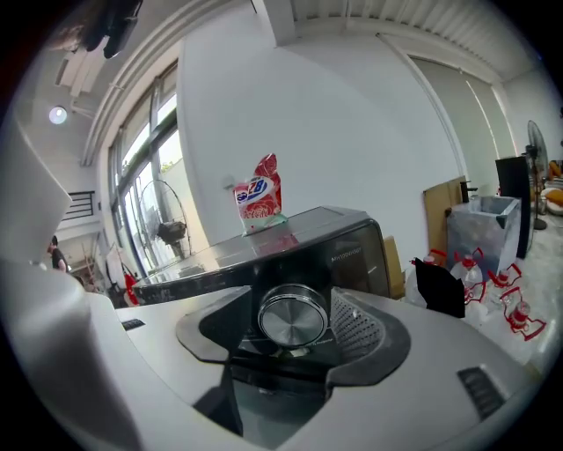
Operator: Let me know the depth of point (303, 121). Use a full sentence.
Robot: The depth of point (303, 121) is 0.768m.
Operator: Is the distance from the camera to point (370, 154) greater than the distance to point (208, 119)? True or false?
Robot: False
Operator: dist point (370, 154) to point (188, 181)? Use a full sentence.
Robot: The estimated distance from point (188, 181) to point (370, 154) is 1.429m.
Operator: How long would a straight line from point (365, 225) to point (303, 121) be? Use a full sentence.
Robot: The Euclidean distance from point (365, 225) to point (303, 121) measures 0.968m.
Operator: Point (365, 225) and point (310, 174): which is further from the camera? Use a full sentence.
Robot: For point (365, 225) versus point (310, 174), the deeper object is point (310, 174).
